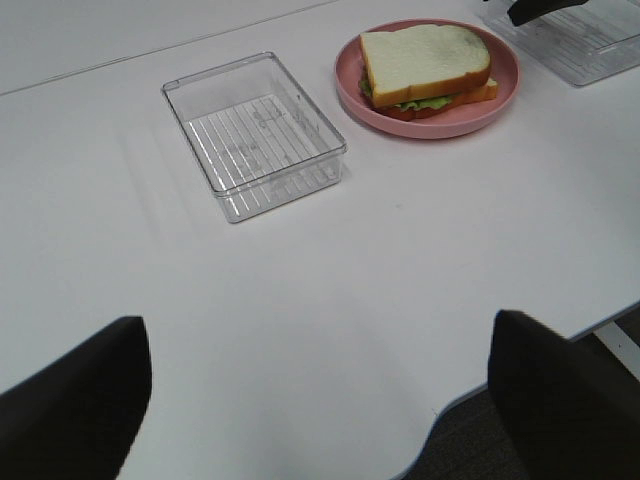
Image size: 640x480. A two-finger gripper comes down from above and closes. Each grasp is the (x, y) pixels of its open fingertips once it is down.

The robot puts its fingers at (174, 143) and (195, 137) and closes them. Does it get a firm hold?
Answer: Yes

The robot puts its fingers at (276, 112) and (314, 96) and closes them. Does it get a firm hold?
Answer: Yes

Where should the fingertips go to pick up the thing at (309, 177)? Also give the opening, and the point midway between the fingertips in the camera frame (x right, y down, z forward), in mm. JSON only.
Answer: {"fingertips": [[288, 124], [326, 113]], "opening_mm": 44, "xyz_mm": [-12, -107, 529]}

